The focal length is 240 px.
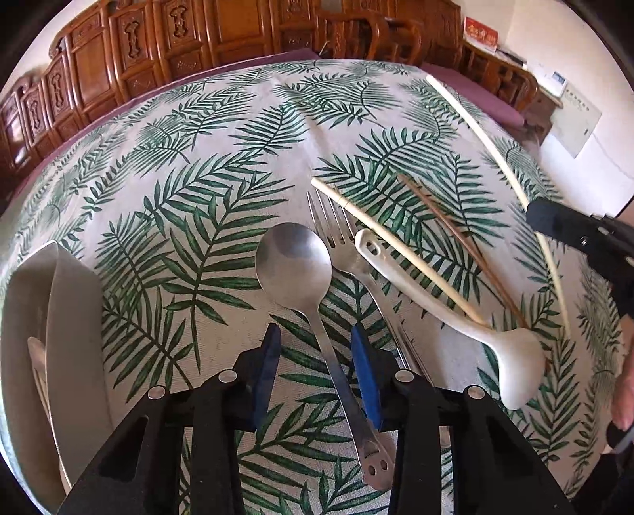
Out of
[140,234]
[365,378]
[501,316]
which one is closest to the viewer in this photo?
[365,378]

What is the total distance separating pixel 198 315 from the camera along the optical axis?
0.13m

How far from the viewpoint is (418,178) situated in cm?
18.7

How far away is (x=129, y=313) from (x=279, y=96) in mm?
302

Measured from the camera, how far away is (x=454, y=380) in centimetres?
11.6

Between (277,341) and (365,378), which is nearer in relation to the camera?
(365,378)

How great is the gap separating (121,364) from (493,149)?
10.38 inches

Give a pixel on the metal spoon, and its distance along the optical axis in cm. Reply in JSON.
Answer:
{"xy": [294, 264], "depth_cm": 13.8}

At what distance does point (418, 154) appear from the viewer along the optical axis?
20.7 centimetres

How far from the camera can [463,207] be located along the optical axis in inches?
6.94

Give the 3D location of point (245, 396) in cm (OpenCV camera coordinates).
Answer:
(-2.4, 4.2, 7.1)

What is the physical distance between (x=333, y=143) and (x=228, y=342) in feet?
0.62

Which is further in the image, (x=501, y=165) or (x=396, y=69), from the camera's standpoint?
(x=396, y=69)

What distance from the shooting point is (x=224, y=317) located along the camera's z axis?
131 mm

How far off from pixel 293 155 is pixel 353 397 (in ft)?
0.62

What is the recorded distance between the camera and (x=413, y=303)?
138 millimetres

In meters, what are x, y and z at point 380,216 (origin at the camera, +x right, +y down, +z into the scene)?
(0.045, -0.038, 0.167)

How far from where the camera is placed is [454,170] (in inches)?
7.73
